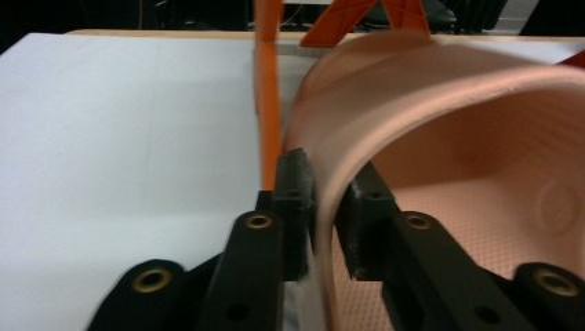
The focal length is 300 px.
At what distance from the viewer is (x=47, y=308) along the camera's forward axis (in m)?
0.125

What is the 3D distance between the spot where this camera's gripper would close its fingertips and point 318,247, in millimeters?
36

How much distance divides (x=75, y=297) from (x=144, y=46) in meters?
0.254

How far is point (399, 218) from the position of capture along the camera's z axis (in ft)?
0.233

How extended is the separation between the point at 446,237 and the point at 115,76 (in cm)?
28.4

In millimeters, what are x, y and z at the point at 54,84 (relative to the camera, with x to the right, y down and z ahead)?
(-196, -67, 244)

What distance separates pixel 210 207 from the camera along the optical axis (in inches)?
6.53

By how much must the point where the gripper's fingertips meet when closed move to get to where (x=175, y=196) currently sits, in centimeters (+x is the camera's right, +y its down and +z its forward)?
(-7.6, 1.0, 5.6)

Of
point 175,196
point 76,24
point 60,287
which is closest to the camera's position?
point 60,287

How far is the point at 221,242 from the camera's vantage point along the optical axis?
0.495 feet

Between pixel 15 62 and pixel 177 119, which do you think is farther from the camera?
pixel 15 62

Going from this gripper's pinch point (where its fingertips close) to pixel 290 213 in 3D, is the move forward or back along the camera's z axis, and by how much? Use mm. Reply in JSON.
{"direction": "back", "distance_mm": 38}

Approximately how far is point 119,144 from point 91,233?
2.74 inches

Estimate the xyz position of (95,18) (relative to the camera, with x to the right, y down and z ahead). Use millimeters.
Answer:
(-756, -566, 1140)

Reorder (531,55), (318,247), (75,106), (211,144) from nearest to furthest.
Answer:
(318,247) → (211,144) → (75,106) → (531,55)

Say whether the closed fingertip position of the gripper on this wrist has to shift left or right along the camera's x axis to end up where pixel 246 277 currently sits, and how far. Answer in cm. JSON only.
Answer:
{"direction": "left", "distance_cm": 1.8}

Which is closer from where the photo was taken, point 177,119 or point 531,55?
point 177,119

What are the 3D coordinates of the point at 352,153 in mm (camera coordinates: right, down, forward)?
(16, -3, 80)

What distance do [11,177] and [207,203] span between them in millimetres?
117

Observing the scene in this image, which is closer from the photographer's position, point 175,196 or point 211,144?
point 175,196

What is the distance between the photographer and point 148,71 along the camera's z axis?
0.876 ft

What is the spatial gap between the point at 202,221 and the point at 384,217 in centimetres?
11.3

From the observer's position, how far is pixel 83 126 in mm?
209

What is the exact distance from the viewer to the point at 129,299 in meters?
0.053

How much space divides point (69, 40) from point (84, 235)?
0.249m

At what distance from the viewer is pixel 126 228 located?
154mm

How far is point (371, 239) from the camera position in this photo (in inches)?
2.88
